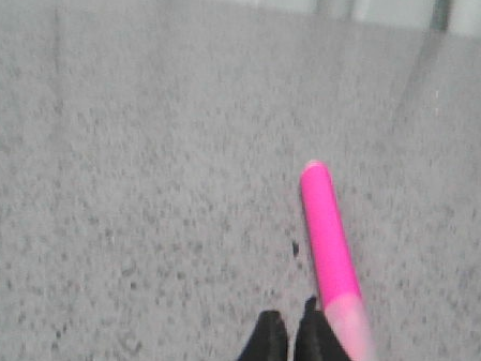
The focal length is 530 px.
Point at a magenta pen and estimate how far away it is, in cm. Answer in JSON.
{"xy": [337, 281], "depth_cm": 20.2}
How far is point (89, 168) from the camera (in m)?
0.255
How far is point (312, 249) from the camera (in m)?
0.226
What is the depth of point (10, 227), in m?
0.211
